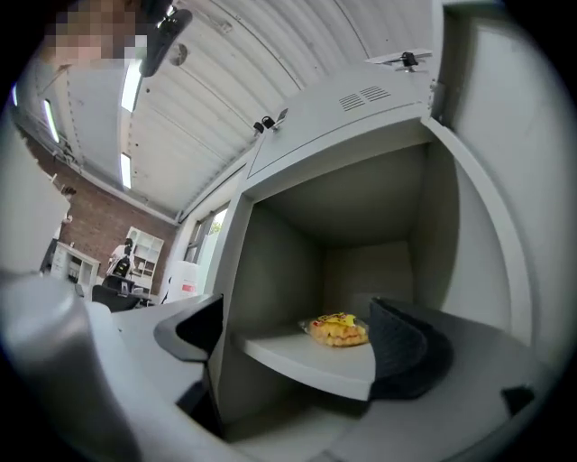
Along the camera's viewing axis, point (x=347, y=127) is 12 cm out.
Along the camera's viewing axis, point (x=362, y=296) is 38 cm out.
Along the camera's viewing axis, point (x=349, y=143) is 11 cm out.
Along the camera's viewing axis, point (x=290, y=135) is 19 cm out.
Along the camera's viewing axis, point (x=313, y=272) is 40 cm out.
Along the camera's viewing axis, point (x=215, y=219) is 257 cm out.
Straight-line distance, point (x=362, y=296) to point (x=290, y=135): 46 cm.
